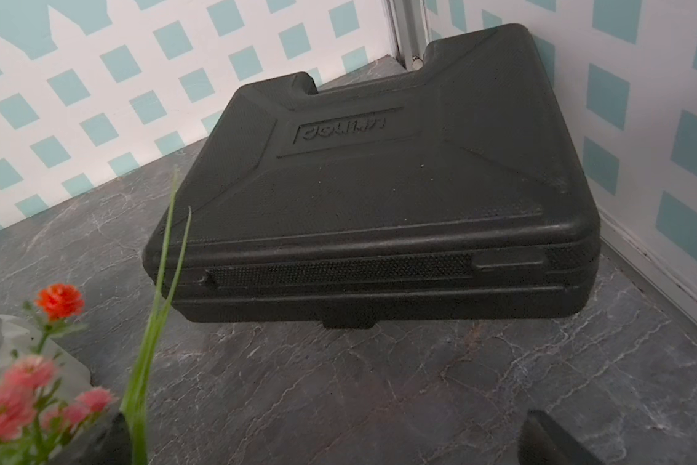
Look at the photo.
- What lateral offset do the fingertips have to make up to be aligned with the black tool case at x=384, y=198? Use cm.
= right by 2.7
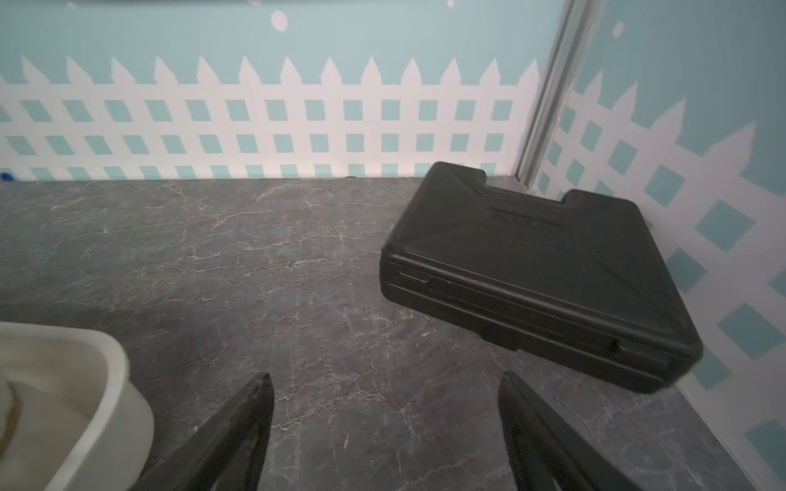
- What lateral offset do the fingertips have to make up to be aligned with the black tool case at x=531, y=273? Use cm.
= right by 11.3
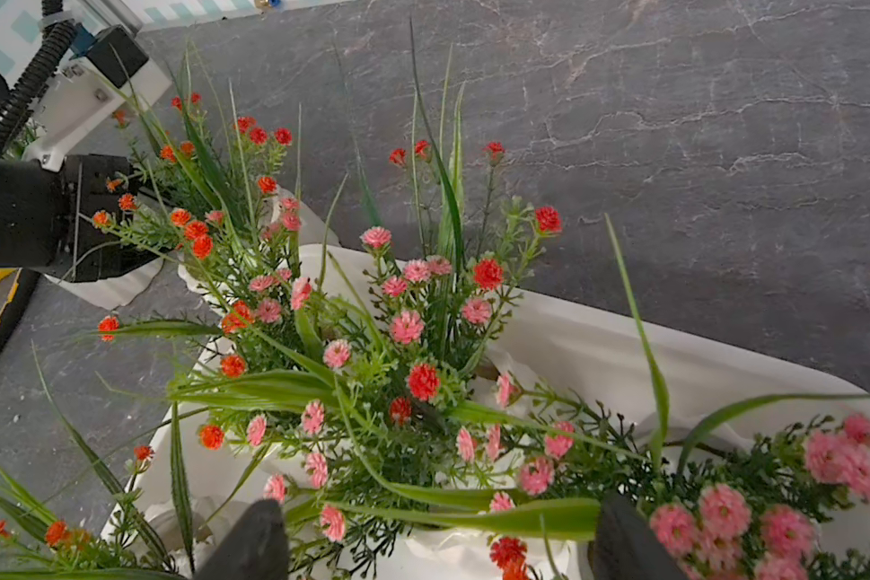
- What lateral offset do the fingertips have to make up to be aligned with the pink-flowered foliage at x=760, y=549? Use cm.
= right by 7.0
